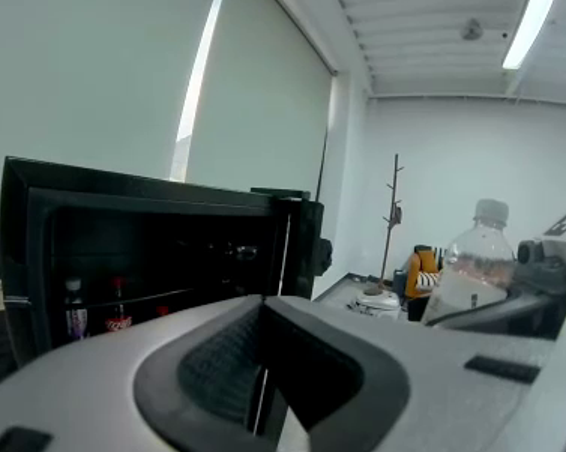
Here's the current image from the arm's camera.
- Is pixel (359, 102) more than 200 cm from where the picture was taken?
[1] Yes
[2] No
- [1] Yes
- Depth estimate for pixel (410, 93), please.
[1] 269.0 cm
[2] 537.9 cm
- [1] 269.0 cm
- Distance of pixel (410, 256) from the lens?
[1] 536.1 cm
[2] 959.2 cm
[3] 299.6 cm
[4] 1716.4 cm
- [3] 299.6 cm
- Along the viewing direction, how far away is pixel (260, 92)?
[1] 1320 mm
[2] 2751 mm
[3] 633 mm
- [1] 1320 mm
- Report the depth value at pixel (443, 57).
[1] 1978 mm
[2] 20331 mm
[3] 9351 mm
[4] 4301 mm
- [1] 1978 mm
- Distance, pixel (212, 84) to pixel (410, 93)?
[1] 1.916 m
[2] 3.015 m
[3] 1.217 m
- [2] 3.015 m
